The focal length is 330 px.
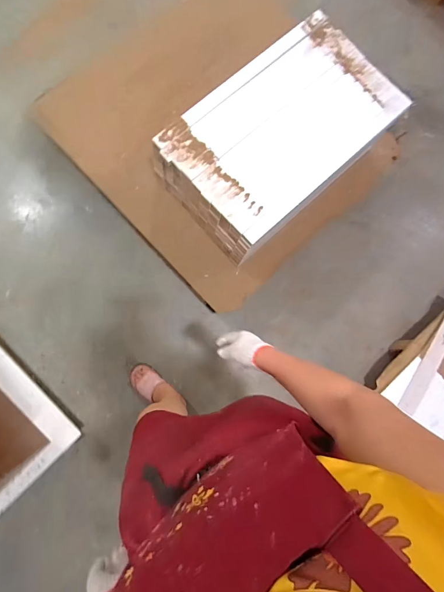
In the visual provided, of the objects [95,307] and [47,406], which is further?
[95,307]

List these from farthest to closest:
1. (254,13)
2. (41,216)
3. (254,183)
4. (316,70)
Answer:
(254,13), (41,216), (316,70), (254,183)

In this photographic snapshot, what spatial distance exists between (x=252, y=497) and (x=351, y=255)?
1390 mm

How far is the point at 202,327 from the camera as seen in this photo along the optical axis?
1.293 meters

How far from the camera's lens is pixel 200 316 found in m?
1.287

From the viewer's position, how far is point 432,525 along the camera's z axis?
0.183 meters

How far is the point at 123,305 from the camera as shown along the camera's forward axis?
1.274m

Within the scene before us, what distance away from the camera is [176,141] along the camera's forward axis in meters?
1.049

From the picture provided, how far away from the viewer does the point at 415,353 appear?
4.186ft

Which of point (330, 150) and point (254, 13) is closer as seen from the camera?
point (330, 150)

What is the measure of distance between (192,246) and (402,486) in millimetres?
1101

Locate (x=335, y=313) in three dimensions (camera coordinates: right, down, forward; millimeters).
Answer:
(495, 82, 1472)

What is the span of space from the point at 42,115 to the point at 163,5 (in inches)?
29.07

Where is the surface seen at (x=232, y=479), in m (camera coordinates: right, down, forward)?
(0.009, 0.171, 0.301)

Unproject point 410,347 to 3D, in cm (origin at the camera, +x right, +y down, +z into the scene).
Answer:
(71.4, 19.8, 128.5)

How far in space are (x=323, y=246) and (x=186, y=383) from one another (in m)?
0.846

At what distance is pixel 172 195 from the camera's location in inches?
49.59

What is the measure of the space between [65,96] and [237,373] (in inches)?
52.78

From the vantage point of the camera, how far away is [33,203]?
1333mm

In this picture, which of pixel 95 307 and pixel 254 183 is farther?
pixel 95 307

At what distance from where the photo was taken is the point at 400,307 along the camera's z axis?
1.481 meters

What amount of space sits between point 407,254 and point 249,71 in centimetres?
99.1

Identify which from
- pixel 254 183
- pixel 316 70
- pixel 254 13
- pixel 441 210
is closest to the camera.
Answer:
pixel 254 183
